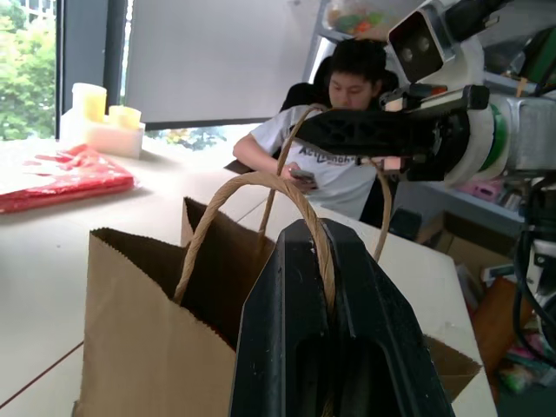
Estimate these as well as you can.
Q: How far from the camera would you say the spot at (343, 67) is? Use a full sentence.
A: From where the picture was taken, the spot at (343, 67) is about 103.5 cm away.
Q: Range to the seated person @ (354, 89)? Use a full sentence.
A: The scene depth at the seated person @ (354, 89) is 105.7 cm.
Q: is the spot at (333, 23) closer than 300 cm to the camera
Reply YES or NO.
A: YES
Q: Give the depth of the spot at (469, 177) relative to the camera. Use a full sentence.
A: The distance from the camera to the spot at (469, 177) is 23.3 cm.
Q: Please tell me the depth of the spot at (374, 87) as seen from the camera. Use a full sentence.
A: In this image, the depth of the spot at (374, 87) is roughly 106.6 cm.
